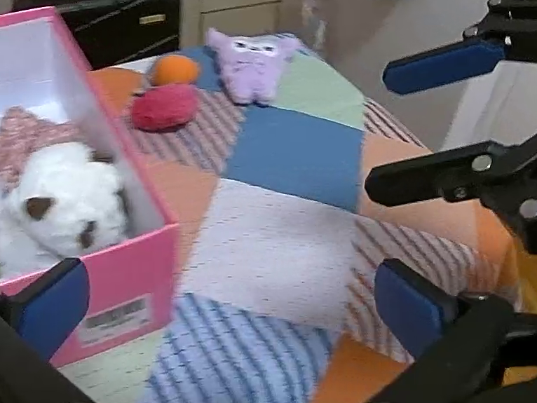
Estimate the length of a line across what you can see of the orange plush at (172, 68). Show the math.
True size ≈ 4.9 cm
Edges: (151, 70), (198, 67)
Size in pixels = √((198 - 151)² + (70 - 67)²) = 47 px
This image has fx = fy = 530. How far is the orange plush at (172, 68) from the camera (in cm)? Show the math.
Distance from the camera = focal length · true size / size in pixels = 530 · 4.9 / 47 = 55.3 cm
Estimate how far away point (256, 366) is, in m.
0.32
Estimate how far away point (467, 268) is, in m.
0.40
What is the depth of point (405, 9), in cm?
113.6
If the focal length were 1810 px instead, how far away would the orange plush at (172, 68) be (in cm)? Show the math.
Distance from the camera = focal length · true size / size in pixels = 1810 · 4.9 / 47 = 188.7 cm
